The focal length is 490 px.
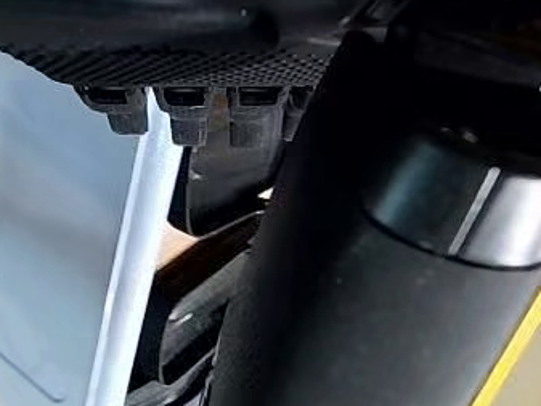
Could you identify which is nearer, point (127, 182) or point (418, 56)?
point (418, 56)

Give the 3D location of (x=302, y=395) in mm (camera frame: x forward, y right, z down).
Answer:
(67, 4, 26)

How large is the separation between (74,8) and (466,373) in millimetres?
66

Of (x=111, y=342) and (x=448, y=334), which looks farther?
(x=111, y=342)

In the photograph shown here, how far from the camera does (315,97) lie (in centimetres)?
6.3

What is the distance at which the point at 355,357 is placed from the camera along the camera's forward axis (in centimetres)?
6.3

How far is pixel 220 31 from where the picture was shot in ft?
0.19

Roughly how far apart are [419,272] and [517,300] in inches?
0.55

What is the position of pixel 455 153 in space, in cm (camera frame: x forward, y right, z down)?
(5.1, 1.9, -0.5)

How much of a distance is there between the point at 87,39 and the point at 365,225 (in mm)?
43

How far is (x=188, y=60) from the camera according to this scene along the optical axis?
0.259ft

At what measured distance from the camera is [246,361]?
70 millimetres

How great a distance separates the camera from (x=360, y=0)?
0.06 metres

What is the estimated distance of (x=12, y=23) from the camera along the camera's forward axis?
0.187 feet

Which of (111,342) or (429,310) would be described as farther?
(111,342)

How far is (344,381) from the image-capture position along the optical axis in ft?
0.21

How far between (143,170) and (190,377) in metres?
0.34

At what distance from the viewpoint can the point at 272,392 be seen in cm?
6.8

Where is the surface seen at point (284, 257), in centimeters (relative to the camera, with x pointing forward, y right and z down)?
(6.4, 0.2, 0.7)
